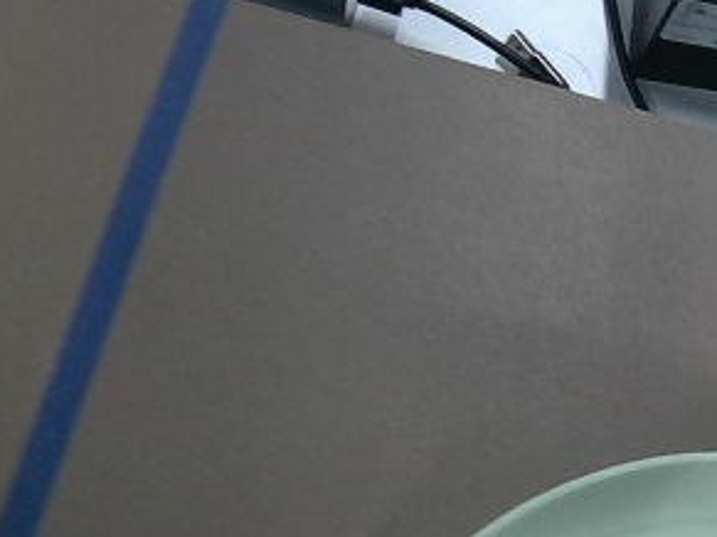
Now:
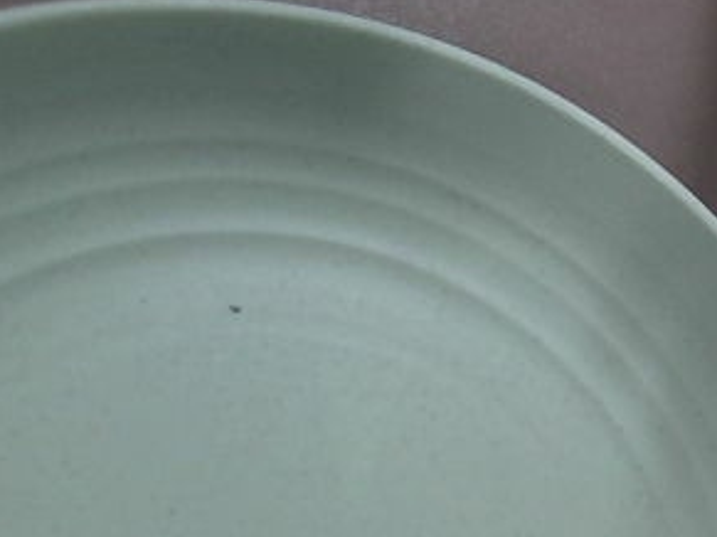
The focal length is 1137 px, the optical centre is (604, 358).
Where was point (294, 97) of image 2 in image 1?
[708, 497]
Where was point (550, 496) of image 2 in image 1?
out of view
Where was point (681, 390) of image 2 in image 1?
out of view
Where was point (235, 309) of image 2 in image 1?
out of view
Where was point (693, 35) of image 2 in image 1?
out of view
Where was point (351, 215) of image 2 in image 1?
out of view
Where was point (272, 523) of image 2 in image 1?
out of view
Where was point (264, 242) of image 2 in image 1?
out of view
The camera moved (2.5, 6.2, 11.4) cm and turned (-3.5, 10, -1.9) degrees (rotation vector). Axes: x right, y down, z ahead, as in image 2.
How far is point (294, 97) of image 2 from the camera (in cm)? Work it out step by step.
Match in image 1: (708, 497)
Lens distortion: small
Corrected for the turn = (708, 497) rotated by (3.5, -10, 1.9) degrees = (506, 427)
Parallax in y = 427 - 97 = 330 px
Pixels from centre = 427 - 358 = 69 px
Depth = (focal length · move down - pixels from centre · move ahead) / parallax = (1137 · 6.2 - 69 · 11.4) / 330 = (7049.4 - 786.6) / 330 = 6262.8 / 330 = 19.0 cm
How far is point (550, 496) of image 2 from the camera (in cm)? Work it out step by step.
Match in image 1: out of view, so can't triangulate
Depth ≈ 21.5 cm
